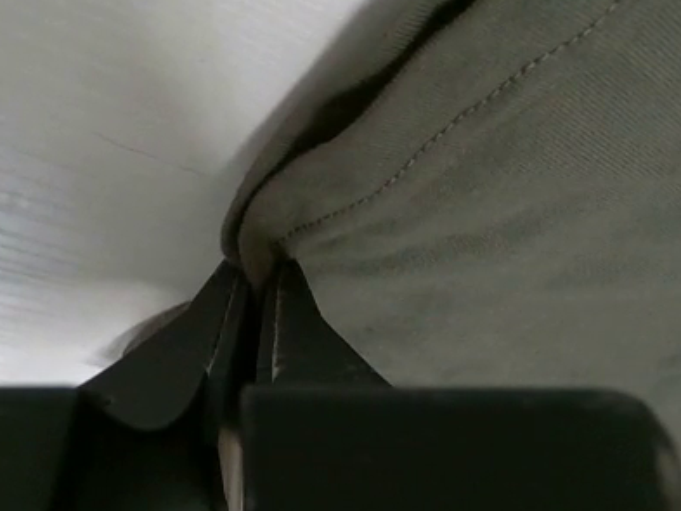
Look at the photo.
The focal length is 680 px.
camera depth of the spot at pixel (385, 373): 18 centimeters
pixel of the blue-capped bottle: not visible
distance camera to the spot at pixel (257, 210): 13 centimeters
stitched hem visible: yes
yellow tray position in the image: yellow tray not visible
